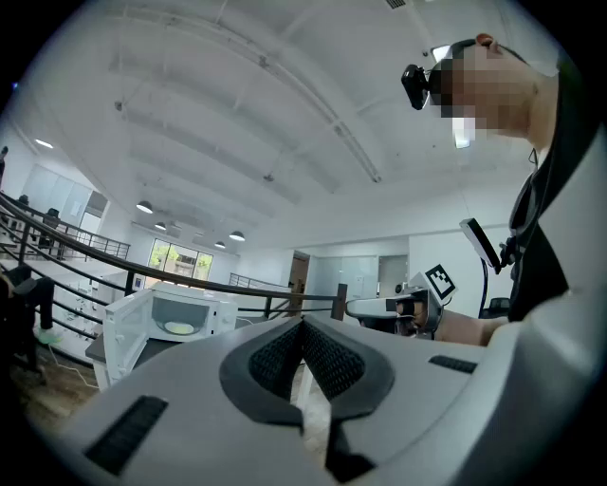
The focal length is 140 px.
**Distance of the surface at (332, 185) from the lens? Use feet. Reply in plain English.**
Its depth is about 12.1 feet.

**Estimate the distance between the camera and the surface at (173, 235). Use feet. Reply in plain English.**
The surface at (173, 235) sits about 17.7 feet away.

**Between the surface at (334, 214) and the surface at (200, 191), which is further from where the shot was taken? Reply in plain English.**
The surface at (200, 191) is the more distant one.

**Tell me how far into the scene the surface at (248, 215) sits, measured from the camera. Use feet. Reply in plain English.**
19.4 feet, roughly.

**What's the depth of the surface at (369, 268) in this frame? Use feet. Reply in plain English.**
I'd say 15.3 feet.

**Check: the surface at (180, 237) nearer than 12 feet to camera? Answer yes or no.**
no

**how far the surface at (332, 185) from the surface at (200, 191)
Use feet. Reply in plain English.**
15.0 feet

